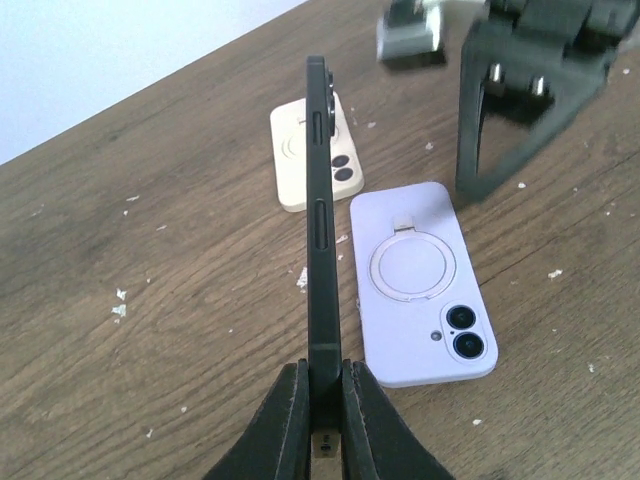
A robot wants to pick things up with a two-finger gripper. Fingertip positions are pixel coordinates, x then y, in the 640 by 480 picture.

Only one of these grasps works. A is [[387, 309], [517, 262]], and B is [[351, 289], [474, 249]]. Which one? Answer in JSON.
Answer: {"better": "B", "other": "finger_hits_object"}

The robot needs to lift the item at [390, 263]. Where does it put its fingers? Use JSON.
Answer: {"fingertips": [[350, 285], [480, 263]]}

